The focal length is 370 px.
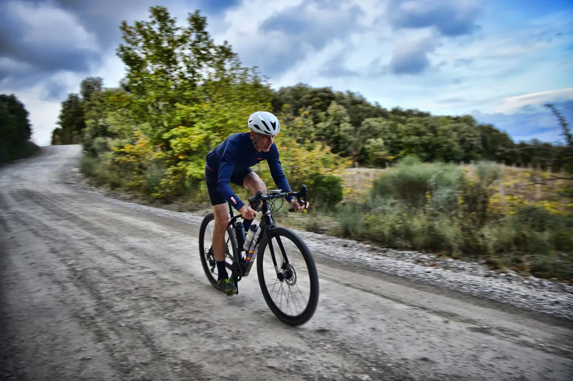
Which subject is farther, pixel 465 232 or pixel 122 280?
pixel 465 232

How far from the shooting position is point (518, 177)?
8086 mm

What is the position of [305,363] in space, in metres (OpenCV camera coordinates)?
(0.15, 1.37, 2.89)

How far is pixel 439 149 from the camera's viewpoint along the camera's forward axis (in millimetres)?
35906

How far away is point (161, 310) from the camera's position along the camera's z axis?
12.6 feet

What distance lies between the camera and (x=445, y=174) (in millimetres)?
9531

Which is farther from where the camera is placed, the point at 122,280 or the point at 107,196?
the point at 107,196

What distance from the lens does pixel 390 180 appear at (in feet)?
34.4

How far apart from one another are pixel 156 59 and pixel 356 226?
9407 mm

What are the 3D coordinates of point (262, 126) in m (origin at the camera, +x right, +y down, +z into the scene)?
(-0.23, -0.62, 3.59)

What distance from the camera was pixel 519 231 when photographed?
6461 mm

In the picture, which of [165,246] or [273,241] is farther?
[165,246]

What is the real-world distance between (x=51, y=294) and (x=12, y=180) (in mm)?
16788

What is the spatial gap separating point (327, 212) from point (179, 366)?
7.85 m

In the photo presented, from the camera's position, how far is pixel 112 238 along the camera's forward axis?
22.9ft

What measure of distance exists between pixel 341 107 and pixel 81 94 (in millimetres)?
44425

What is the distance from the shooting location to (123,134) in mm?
14898

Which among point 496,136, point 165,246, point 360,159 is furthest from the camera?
point 496,136

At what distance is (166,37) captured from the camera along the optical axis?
42.8 feet

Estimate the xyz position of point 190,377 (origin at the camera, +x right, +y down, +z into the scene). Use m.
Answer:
(-0.71, 1.38, 2.71)

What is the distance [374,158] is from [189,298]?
63.4 feet

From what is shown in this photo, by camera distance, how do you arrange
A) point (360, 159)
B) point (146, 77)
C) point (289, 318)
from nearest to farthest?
point (289, 318)
point (146, 77)
point (360, 159)

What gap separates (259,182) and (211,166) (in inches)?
23.4
